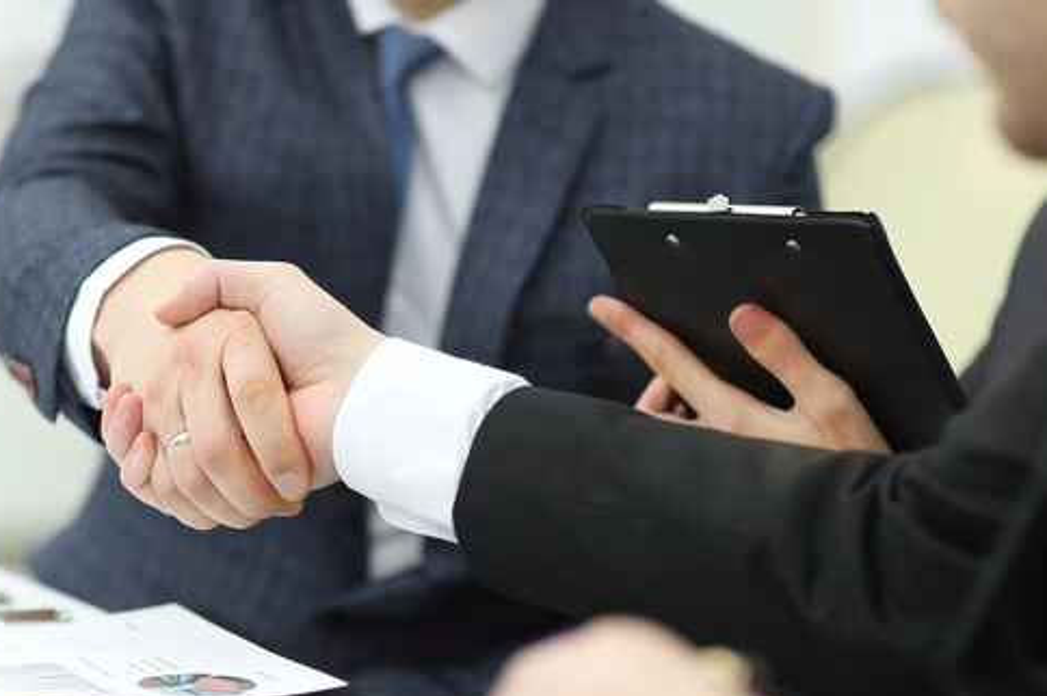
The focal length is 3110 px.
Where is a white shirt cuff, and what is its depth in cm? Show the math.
Position in the image: (414, 431)
Opposite edges: (388, 519), (438, 351)
Apparent size = sqrt((438 - 388)**2 + (519 - 351)**2) = 175 px
Real size ~ 9.3 cm
Distance from the camera = focal length * real size / apparent size = 3110 * 9.3 / 175 = 165.3 cm
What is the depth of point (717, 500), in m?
1.472
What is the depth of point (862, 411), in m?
1.757
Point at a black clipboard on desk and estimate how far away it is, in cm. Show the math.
Position in the image: (794, 288)
Opposite edges: (582, 210), (963, 396)
Apparent size = sqrt((963 - 582)**2 + (396 - 210)**2) = 424 px
Real size ~ 23.4 cm
Distance from the camera = focal length * real size / apparent size = 3110 * 23.4 / 424 = 171.6 cm
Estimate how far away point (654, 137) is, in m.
2.279
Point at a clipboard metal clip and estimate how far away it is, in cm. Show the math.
Position in the image: (725, 208)
Opposite edges: (647, 206), (805, 212)
Apparent size = sqrt((805 - 647)**2 + (212 - 206)**2) = 158 px
Real size ~ 8.8 cm
Distance from the camera = focal length * real size / apparent size = 3110 * 8.8 / 158 = 173.2 cm
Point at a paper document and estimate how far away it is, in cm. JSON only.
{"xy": [46, 664], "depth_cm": 163.4}
